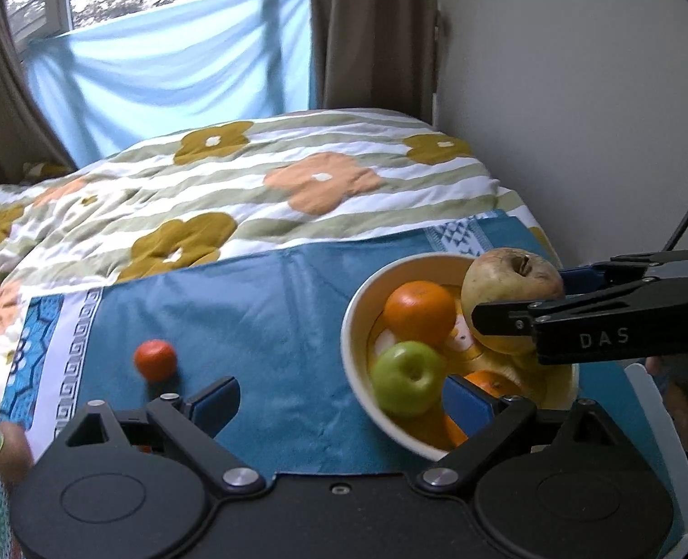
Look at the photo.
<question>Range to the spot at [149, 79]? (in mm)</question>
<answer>I'd say 1091 mm.</answer>
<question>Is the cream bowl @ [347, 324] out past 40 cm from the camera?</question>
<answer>nope</answer>
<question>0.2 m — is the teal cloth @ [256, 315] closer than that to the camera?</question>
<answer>nope</answer>
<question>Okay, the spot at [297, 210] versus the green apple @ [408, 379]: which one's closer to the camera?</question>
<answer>the green apple @ [408, 379]</answer>
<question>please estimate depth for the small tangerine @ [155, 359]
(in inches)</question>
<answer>I'd say 9.3 in.</answer>
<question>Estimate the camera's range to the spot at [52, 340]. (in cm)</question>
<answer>26.9 cm or so.</answer>
